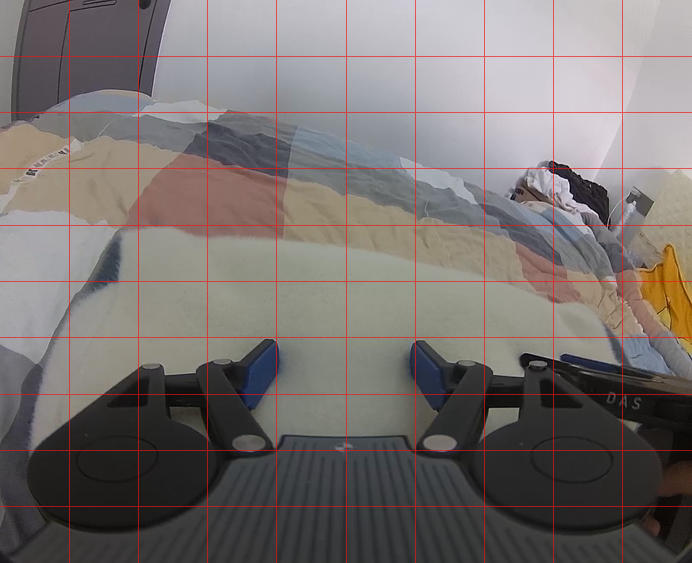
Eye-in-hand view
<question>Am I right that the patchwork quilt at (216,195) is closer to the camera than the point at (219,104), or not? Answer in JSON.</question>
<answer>{"estimate": true}</answer>
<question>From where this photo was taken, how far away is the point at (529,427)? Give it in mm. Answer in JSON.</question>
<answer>{"estimate_mm": 61}</answer>
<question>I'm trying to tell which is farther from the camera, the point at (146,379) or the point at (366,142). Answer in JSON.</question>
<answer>{"estimate": "point at (366,142)"}</answer>
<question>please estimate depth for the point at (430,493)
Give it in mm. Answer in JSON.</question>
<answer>{"estimate_mm": 48}</answer>
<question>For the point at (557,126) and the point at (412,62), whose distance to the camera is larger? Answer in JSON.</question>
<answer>{"estimate": "point at (557,126)"}</answer>
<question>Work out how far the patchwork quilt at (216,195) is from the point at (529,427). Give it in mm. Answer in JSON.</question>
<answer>{"estimate_mm": 400}</answer>
